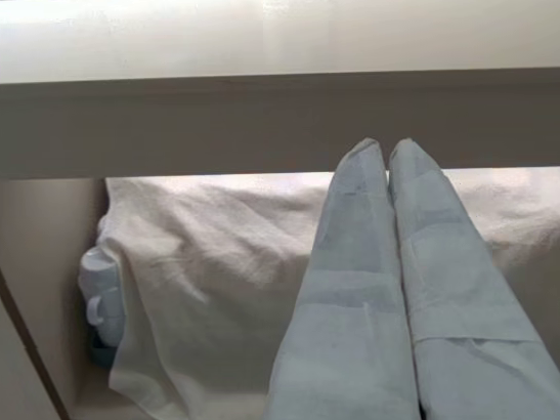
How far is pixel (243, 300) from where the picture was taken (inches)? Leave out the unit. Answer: 34.9
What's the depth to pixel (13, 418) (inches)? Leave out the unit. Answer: 35.2
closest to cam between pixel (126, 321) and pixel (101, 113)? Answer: pixel (101, 113)
